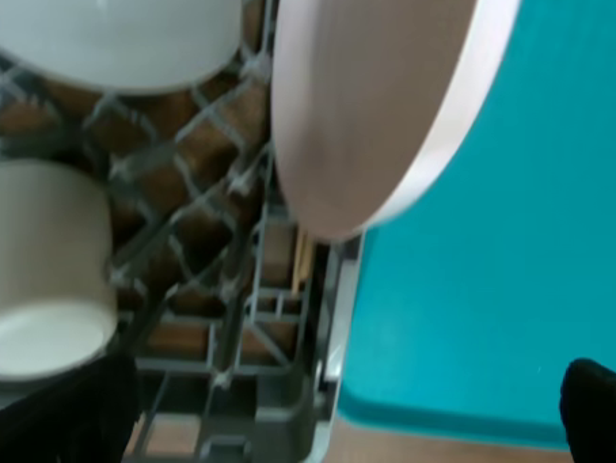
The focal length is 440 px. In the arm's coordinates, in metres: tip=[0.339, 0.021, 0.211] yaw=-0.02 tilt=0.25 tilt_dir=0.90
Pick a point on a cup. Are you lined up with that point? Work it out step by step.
Cup: at (21, 268)
Going straight down, the gripper lands at: (315, 237)
Offset right in the picture ≈ -0.124 m
Offset up in the picture ≈ -0.010 m
Picture right, in the arm's axes = (cos(yaw), sin(yaw)) = (cos(-0.02), sin(-0.02)) = (1.000, -0.020)
Picture up, in the arm's axes = (-sin(yaw), cos(yaw)) = (0.020, 1.000)
Move = offset right · picture right + offset up · picture up = -0.124 · (1.000, -0.020) + (-0.010) · (0.020, 1.000) = (-0.124, -0.008) m
New position = tip + move = (0.339, 0.021) + (-0.124, -0.008) = (0.215, 0.013) m
Distance to move = √((-0.124)² + (-0.008)²) = 0.124 m
Lined up (within 0.02 m)? 0.124 ≥ 0.02, so no
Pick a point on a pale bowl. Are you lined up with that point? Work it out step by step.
Pale bowl: at (94, 23)
Going straight down, the gripper lands at: (315, 237)
Offset right in the picture ≈ -0.077 m
Offset up in the picture ≈ 0.084 m
Picture right, in the arm's axes = (cos(yaw), sin(yaw)) = (cos(-0.02), sin(-0.02)) = (1.000, -0.020)
Picture up, in the arm's axes = (-sin(yaw), cos(yaw)) = (0.020, 1.000)
Move = offset right · picture right + offset up · picture up = -0.077 · (1.000, -0.020) + 0.084 · (0.020, 1.000) = (-0.075, 0.086) m
New position = tip + move = (0.339, 0.021) + (-0.075, 0.086) = (0.264, 0.107) m
Distance to move = √((-0.075)² + 0.086²) = 0.114 m
Lined up (within 0.02 m)? 0.114 ≥ 0.02, so no
